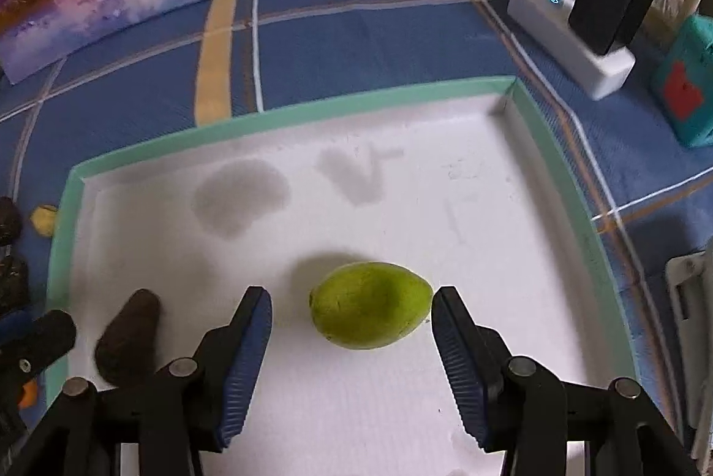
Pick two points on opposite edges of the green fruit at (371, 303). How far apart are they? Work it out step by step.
Physical span ≈ 3.7 cm
Endpoints: (371, 261), (371, 349)
Span in pixels = 349 - 261 = 88 px
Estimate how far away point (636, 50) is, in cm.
25.7
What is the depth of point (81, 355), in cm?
16.7
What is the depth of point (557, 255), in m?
0.179
